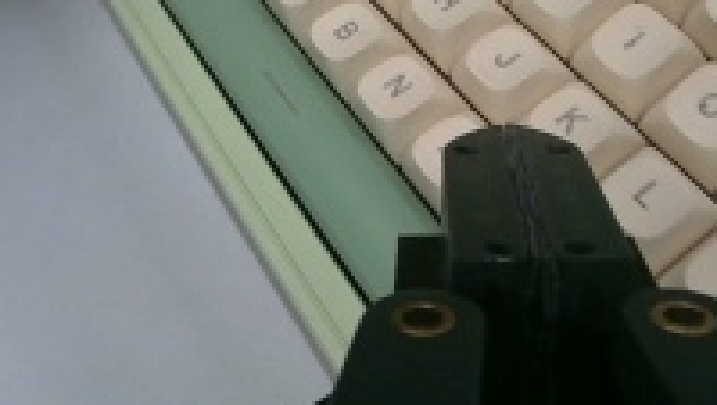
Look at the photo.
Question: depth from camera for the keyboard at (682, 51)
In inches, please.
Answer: 5.1 inches

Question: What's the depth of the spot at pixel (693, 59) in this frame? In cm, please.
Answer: 13.0 centimetres

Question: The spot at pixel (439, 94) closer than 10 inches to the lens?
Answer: Yes

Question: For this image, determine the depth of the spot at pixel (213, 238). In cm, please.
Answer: 18.0 centimetres

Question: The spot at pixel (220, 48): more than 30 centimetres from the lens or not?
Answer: No

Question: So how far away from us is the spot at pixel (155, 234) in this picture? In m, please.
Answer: 0.185 metres

